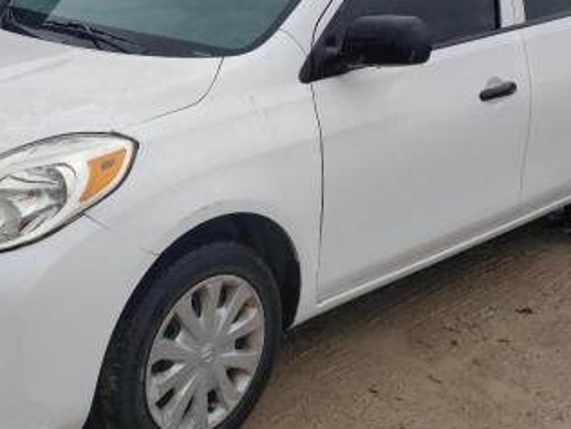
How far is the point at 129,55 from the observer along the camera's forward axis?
297 cm

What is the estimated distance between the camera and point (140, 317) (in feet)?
8.26

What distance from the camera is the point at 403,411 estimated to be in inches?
128

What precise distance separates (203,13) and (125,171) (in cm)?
92

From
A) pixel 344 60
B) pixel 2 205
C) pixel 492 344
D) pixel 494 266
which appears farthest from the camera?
pixel 494 266

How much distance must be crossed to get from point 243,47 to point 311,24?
237mm

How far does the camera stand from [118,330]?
8.23 feet

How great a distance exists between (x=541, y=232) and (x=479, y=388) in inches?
70.1

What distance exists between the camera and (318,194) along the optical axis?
2962mm

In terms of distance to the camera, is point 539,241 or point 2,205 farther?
point 539,241

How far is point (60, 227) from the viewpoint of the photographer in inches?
91.3

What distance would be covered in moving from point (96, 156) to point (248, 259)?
584mm

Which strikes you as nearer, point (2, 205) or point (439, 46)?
point (2, 205)

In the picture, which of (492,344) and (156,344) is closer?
(156,344)

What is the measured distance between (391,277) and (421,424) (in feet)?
1.73

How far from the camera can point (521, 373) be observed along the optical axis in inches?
140

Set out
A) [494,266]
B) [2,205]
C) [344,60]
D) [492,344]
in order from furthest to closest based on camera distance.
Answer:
[494,266]
[492,344]
[344,60]
[2,205]

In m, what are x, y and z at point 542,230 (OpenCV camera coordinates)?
(1.29, 0.08, 5.06)

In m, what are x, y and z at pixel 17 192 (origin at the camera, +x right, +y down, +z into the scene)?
(-0.65, -0.05, 2.34)

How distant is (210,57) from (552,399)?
1.63 m

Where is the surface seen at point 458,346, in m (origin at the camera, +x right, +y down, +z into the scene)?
(0.64, 0.49, 3.73)

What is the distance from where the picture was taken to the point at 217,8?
10.4 ft

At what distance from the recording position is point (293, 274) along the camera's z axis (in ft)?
10.0
